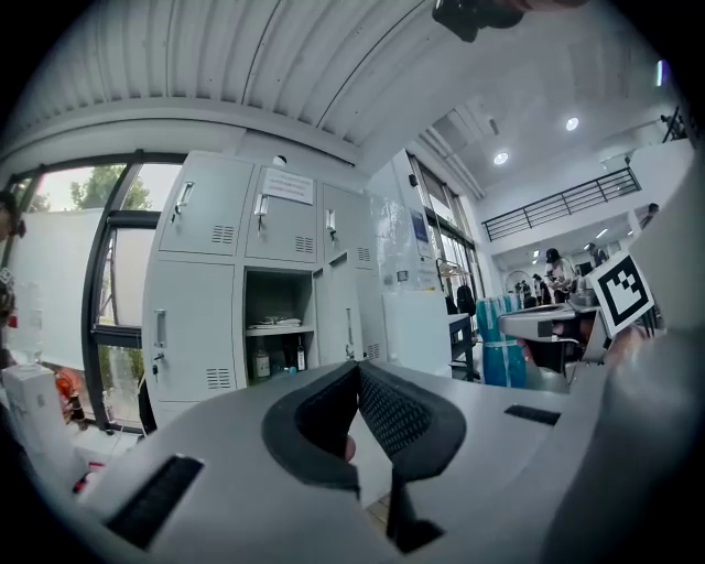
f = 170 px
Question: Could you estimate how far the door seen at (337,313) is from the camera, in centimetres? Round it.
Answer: 47 cm.

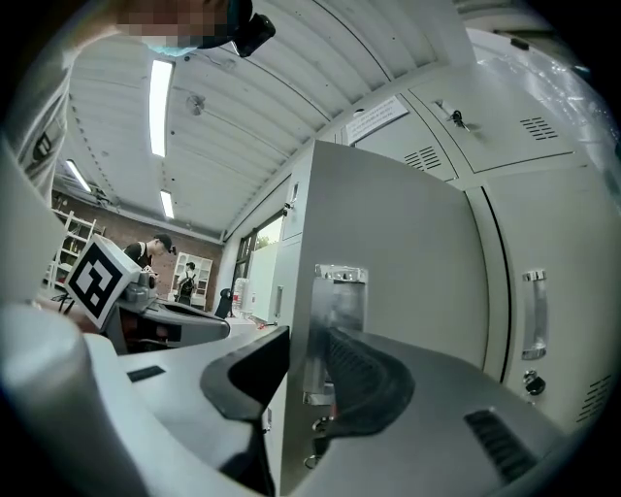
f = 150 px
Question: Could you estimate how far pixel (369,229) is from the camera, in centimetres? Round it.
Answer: 12 cm.

